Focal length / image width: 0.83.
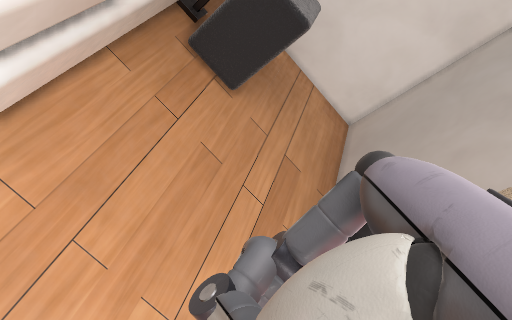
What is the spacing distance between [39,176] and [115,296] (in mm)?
401

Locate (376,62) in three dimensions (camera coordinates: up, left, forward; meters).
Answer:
(0.602, -0.743, 2.638)

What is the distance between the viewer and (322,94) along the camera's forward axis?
112.70 inches

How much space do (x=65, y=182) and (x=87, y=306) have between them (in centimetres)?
36.2

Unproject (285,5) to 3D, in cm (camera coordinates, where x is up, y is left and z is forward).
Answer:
(64.0, -12.2, 177.2)

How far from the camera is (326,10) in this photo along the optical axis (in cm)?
254.8

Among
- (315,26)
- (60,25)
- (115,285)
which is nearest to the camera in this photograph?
(60,25)

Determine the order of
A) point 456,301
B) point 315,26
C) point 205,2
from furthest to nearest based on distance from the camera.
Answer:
point 315,26, point 205,2, point 456,301

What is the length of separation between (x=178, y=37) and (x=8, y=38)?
1.15 m

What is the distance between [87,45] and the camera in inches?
52.04

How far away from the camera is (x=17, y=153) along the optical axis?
1.19m

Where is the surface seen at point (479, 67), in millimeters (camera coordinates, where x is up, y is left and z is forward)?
(485, -1171, 2240)

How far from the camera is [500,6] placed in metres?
2.28

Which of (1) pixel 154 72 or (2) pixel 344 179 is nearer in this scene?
(2) pixel 344 179

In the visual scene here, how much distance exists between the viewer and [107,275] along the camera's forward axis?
1215 millimetres

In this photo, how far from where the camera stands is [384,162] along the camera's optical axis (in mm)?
111

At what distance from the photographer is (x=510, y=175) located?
150.0 cm

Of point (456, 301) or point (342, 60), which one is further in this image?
point (342, 60)

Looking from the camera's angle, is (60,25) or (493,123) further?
(493,123)

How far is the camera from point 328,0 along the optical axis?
2.51m

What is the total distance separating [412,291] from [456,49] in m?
2.72

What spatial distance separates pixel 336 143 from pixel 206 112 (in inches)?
42.30

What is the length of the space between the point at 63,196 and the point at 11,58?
1.360 feet
